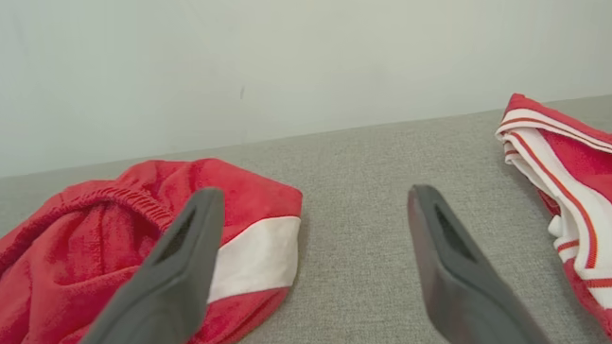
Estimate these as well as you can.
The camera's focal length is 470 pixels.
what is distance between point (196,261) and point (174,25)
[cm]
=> Straight line: 57.2 cm.
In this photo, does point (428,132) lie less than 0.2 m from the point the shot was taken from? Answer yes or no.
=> no
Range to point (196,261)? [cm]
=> Somewhere near 9.1 cm.
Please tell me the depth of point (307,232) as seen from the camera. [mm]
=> Approximately 303 mm.
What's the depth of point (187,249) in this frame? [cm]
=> Approximately 9.1 cm.
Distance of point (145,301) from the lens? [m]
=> About 0.079 m from the camera.
